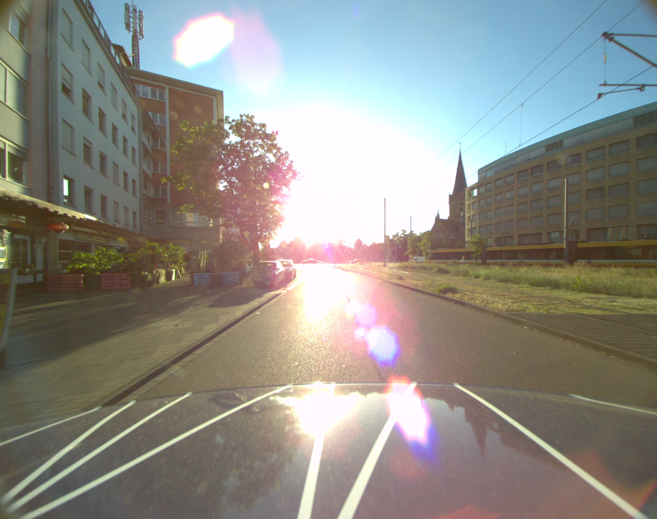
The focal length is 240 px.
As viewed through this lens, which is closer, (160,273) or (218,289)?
(218,289)

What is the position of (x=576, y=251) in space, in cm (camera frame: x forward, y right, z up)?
(2918, 3100, 99)

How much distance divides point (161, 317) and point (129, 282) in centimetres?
744

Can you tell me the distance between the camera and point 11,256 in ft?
31.7

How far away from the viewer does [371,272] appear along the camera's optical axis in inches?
937

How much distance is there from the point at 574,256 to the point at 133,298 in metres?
43.6

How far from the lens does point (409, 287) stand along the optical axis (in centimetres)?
1165

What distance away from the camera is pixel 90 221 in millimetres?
12990

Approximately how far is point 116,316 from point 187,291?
5099mm

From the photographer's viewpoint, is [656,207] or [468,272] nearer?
[468,272]

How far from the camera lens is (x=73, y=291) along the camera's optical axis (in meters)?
11.9

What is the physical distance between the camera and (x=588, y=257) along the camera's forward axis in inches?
1105

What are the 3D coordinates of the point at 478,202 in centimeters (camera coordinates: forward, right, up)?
(6394, 4066, 1535)

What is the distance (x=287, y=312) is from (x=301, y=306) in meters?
1.07

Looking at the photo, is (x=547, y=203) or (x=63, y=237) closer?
(x=63, y=237)

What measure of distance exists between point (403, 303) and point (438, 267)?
1558 cm

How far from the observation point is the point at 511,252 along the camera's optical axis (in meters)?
38.0

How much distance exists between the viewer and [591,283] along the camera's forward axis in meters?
10.4

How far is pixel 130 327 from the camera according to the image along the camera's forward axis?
20.6 ft

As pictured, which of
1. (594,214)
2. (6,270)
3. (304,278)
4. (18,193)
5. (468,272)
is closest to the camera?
(6,270)

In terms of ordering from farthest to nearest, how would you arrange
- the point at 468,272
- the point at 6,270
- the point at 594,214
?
the point at 594,214
the point at 468,272
the point at 6,270

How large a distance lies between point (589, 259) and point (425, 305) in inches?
1362

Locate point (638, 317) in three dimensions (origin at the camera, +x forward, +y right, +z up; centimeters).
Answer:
(583, 779, -147)
